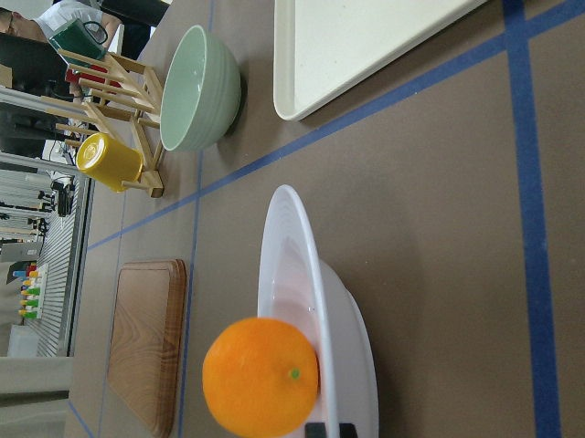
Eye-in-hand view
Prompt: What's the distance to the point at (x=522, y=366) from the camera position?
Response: 17.7 cm

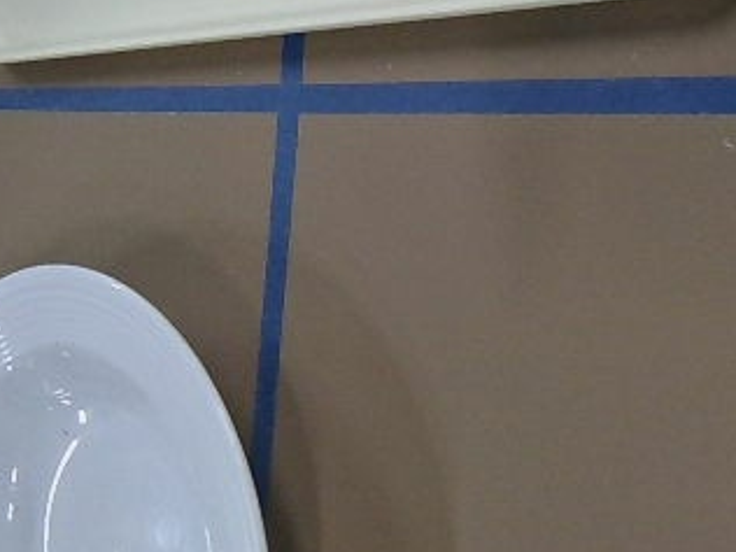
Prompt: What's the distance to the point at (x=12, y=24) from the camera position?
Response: 47.5 cm

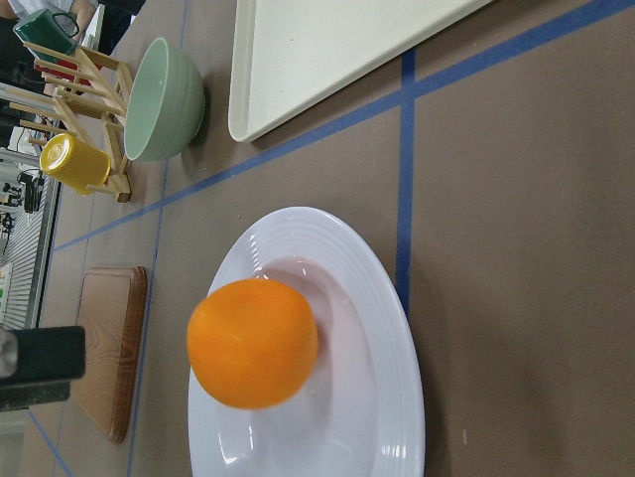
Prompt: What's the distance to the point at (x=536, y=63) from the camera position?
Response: 20.3 cm

